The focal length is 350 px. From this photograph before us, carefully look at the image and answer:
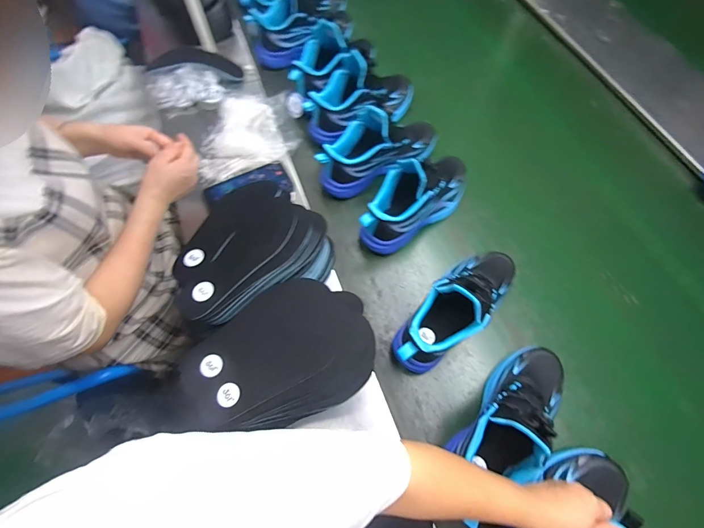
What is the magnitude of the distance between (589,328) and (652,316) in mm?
117

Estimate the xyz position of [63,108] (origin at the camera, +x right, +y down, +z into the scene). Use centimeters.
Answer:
(-70.9, -38.2, 85.6)

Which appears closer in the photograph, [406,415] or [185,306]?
[185,306]

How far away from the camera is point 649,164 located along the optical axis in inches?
30.85

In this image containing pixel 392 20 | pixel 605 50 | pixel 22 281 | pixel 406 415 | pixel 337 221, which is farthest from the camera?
pixel 392 20

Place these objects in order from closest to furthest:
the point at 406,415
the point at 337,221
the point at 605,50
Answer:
the point at 406,415 → the point at 337,221 → the point at 605,50

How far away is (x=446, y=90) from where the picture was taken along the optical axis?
1004 millimetres

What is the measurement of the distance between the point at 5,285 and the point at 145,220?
18.3 centimetres

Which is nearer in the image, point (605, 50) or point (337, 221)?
point (337, 221)

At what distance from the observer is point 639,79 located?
2.828ft

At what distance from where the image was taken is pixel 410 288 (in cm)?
62.8

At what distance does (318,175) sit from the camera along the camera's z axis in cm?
71.2

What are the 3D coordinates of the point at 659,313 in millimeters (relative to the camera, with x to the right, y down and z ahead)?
(552, 88, 626)

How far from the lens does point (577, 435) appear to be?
1.777ft

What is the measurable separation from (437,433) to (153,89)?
91.0cm

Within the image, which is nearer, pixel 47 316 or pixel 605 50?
pixel 47 316

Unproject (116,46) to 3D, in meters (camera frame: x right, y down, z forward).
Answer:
(-0.653, -0.601, 0.963)

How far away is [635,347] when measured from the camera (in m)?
0.602

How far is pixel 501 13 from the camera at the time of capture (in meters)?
1.121

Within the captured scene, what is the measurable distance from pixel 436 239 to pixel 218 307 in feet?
1.372

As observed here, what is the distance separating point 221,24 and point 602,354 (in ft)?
3.627

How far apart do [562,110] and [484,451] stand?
0.871 metres

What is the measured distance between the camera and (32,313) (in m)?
0.370
